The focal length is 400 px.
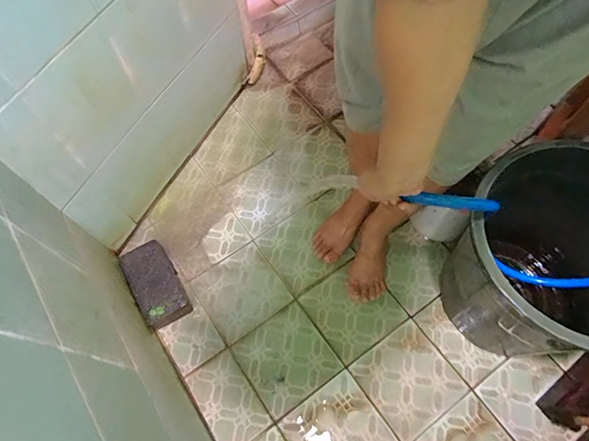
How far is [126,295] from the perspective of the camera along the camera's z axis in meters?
0.967

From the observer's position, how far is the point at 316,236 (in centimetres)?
110.0

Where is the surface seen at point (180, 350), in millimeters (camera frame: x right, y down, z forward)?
(-282, 322, 991)

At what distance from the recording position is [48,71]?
69.5cm

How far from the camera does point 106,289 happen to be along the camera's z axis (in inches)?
33.28

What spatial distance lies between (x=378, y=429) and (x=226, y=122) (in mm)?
960

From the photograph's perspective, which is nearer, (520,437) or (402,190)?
(402,190)

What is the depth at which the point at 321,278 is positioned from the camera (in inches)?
41.97

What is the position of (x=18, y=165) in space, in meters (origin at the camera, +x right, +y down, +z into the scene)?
(-0.494, -0.099, 0.718)

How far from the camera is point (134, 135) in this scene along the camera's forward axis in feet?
3.196

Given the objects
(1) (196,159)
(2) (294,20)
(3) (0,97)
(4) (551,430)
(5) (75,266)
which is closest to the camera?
(3) (0,97)

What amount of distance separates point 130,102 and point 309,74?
657mm

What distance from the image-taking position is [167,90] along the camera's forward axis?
1.007 metres

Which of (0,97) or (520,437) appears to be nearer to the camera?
(0,97)

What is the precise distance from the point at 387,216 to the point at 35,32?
0.817 m

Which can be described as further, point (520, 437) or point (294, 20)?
point (294, 20)

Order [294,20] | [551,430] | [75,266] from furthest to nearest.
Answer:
1. [294,20]
2. [551,430]
3. [75,266]

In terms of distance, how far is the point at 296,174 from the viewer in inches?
47.34

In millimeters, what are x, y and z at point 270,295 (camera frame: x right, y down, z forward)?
(-63, 195, 1048)

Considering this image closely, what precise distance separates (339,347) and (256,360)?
205 mm

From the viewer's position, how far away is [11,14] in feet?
1.995

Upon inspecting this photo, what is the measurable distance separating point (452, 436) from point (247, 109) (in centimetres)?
106.0

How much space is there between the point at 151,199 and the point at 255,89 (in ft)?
1.638
